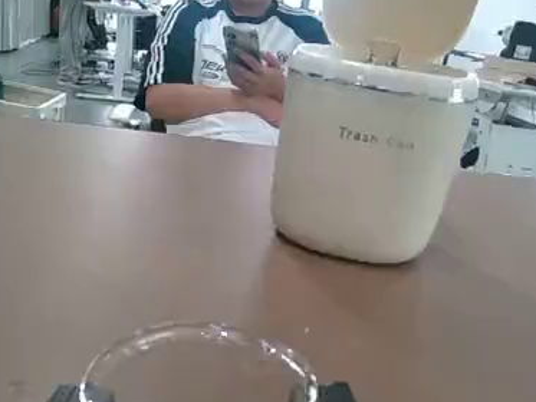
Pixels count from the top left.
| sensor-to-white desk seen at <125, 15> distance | 189.8 inches |
